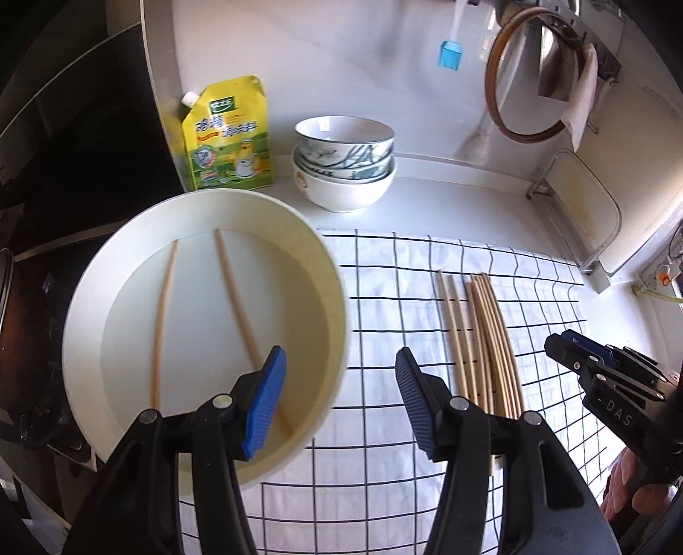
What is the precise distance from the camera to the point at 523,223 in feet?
1.35

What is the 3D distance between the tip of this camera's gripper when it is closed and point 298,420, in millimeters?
107

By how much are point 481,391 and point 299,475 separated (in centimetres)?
20.6

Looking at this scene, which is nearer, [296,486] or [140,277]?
[296,486]

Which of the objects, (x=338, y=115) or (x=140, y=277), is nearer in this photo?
(x=140, y=277)

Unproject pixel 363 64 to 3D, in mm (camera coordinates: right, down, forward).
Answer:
(31, -297, 257)

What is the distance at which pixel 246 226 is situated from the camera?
0.28 m

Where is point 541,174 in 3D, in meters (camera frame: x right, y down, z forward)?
(0.437, -0.244, 0.407)

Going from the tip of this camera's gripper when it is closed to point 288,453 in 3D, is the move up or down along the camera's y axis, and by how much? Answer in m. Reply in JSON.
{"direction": "down", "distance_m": 0.070}

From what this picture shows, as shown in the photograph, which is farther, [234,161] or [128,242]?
[234,161]

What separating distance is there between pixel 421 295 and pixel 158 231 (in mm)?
324

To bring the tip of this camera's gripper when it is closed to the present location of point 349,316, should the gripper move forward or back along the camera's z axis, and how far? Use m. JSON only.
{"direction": "forward", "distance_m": 0.057}

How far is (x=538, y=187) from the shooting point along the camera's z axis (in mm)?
439

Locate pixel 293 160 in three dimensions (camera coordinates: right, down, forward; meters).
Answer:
(-0.059, -0.155, 0.293)

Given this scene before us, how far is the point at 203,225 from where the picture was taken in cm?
27.7

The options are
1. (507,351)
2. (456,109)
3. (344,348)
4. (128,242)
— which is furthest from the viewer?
(456,109)

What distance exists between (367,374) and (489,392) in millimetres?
141

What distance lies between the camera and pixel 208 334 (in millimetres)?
225

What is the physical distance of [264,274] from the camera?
264mm

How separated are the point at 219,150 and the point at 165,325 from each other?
0.25 meters

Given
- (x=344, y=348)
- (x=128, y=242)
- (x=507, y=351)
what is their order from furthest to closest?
(x=507, y=351) → (x=128, y=242) → (x=344, y=348)

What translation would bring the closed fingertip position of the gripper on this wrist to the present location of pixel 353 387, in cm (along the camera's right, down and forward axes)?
(1.2, 6.2, 10.8)

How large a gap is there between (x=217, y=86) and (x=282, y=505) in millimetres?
490

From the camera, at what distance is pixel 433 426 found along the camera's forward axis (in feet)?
0.23

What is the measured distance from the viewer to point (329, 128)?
0.985ft

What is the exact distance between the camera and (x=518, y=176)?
42.9cm

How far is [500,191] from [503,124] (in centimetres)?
22.2
